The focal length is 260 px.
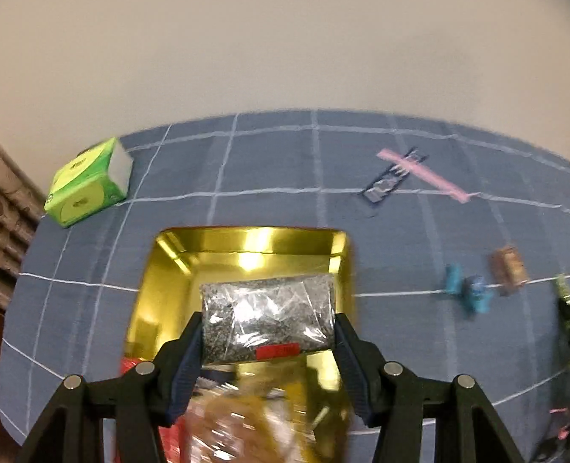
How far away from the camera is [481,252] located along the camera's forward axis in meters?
0.240

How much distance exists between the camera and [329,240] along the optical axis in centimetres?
22.4

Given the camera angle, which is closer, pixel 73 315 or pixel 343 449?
pixel 343 449

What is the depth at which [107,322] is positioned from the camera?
0.224m

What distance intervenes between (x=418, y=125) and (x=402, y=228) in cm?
21.6

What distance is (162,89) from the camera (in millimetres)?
354

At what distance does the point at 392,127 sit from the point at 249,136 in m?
0.219

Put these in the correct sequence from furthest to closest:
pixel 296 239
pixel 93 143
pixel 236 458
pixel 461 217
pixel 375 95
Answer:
pixel 93 143
pixel 375 95
pixel 461 217
pixel 296 239
pixel 236 458

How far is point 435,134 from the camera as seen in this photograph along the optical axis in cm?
34.9

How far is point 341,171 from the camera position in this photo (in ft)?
1.024

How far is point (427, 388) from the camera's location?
6.3 cm

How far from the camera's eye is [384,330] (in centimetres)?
21.0

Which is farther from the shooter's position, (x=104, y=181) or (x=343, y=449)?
(x=104, y=181)

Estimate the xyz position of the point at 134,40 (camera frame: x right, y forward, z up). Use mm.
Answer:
(-225, 273, 304)

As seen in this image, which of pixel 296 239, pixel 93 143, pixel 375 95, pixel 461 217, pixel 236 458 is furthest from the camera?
pixel 93 143

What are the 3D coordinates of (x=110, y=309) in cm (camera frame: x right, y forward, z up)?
(-19.3, 23.2, -8.4)

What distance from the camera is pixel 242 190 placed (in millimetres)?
306

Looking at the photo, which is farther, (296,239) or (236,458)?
(296,239)

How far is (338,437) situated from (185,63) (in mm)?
495

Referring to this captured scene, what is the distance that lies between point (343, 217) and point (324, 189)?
0.145ft

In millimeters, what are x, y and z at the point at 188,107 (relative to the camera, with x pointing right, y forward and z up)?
(-160, 386, 214)

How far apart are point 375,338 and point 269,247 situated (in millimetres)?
130

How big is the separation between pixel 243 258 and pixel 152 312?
10.5cm
